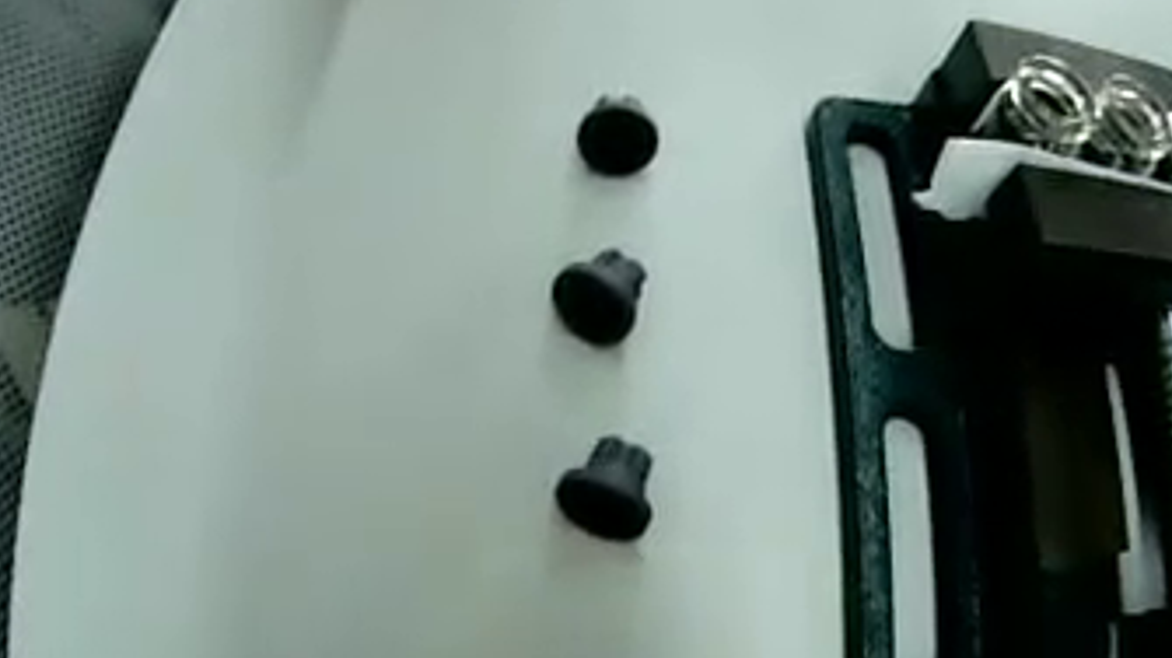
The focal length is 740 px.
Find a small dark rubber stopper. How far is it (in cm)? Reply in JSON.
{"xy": [599, 495], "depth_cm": 13.1}
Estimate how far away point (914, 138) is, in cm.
16.8
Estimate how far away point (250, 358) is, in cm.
15.3
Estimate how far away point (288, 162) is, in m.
0.171
